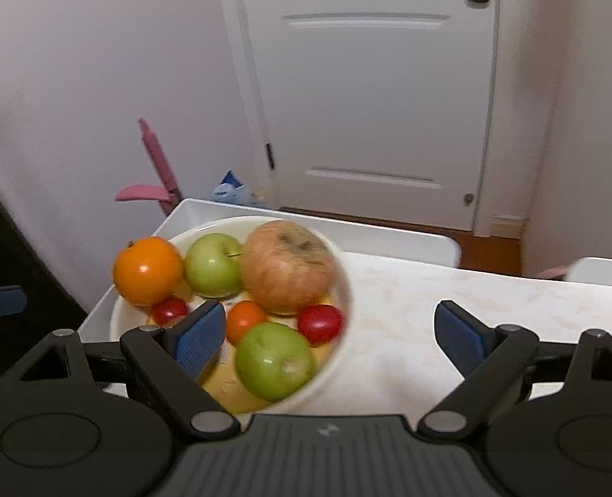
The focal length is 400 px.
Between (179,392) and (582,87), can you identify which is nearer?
(179,392)

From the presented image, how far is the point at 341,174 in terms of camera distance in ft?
4.634

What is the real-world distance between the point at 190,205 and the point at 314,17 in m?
0.903

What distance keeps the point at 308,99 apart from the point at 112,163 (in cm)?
67.5

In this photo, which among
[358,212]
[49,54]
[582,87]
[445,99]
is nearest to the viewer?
[49,54]

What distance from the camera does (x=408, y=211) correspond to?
1.423 metres

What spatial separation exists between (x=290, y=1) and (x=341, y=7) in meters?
0.158

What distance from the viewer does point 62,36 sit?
23.93 inches

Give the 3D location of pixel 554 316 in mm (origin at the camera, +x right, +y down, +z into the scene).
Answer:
(205, 61, 281)

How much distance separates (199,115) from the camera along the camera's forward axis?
44.06 inches

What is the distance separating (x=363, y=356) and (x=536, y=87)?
1.028 meters

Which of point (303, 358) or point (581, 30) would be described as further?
point (581, 30)

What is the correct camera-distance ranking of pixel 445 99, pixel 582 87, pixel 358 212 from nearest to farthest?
1. pixel 582 87
2. pixel 445 99
3. pixel 358 212

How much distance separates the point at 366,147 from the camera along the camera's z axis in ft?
4.232

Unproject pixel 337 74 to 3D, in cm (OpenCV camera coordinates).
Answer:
(9.3, -53.1, 113.4)

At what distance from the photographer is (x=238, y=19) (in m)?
1.089

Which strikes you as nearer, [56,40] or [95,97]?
[56,40]

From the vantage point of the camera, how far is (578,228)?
0.714 meters

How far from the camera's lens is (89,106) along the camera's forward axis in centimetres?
73.6

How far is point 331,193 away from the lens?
1491 millimetres

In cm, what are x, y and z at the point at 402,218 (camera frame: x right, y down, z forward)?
(36.3, -11.2, 145.8)

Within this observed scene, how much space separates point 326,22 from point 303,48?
0.381 feet

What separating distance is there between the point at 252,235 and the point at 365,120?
102.9 cm
